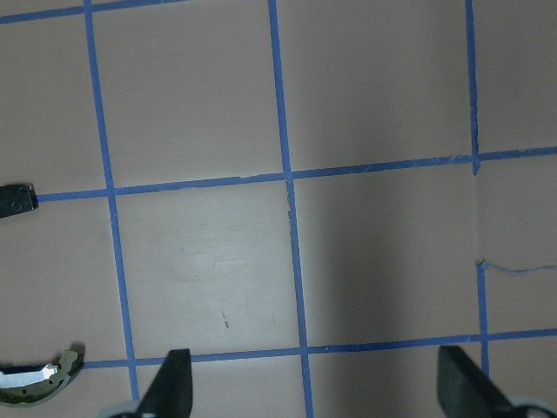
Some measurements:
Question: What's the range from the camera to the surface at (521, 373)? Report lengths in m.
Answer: 0.541 m.

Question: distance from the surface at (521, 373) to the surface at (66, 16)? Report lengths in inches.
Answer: 30.1 in.

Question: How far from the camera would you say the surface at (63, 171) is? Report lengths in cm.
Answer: 53.8 cm.

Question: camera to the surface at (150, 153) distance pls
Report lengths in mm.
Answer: 531 mm.

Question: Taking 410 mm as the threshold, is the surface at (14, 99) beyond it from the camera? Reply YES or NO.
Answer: YES.

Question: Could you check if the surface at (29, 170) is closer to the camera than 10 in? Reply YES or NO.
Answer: NO.

